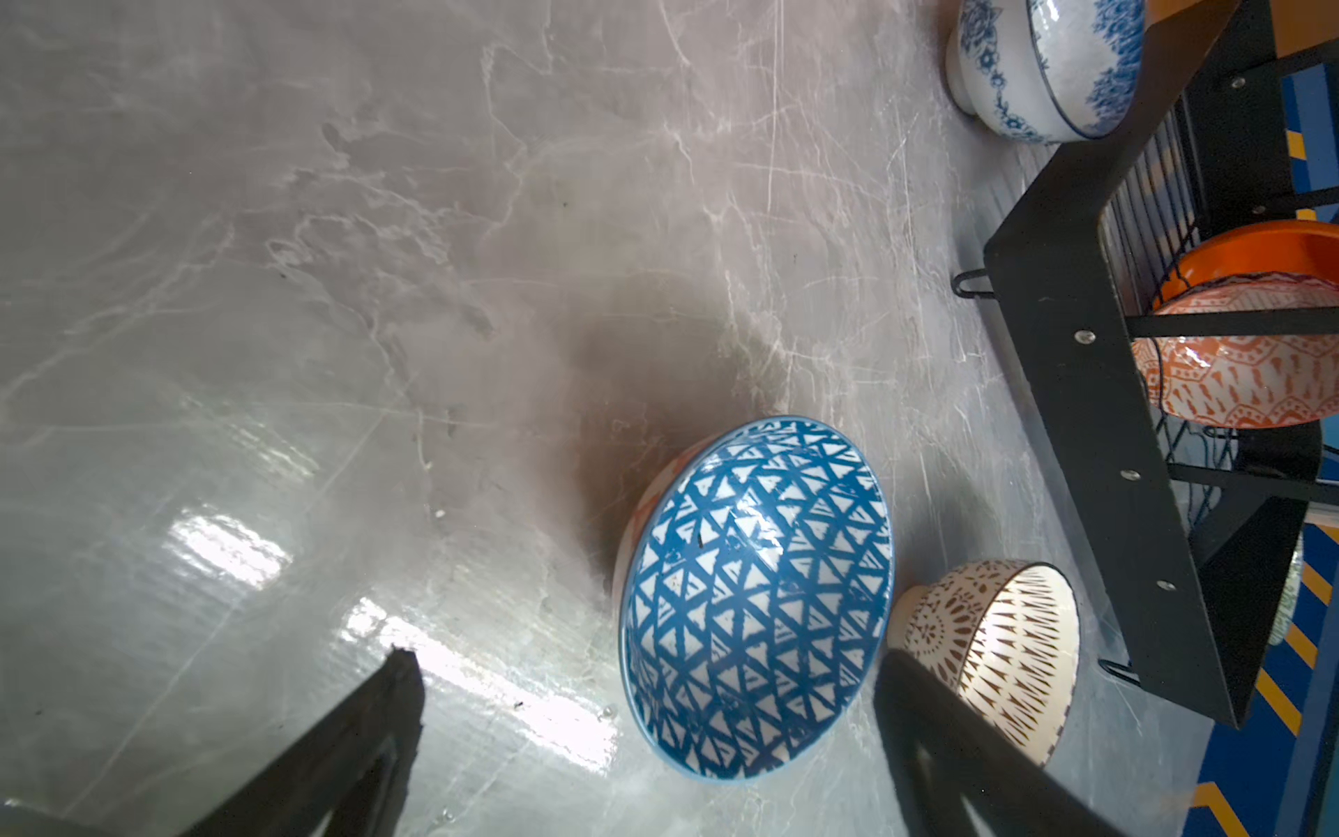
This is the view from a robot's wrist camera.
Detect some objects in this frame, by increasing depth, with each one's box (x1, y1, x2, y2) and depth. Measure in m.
blue floral white bowl: [619, 416, 893, 781]; 0.209 m
blue floral white bowl: [945, 0, 1144, 142]; 0.215 m
blue patterned bowl: [1028, 0, 1145, 139]; 0.267 m
brown patterned cup: [889, 561, 1080, 765]; 0.278 m

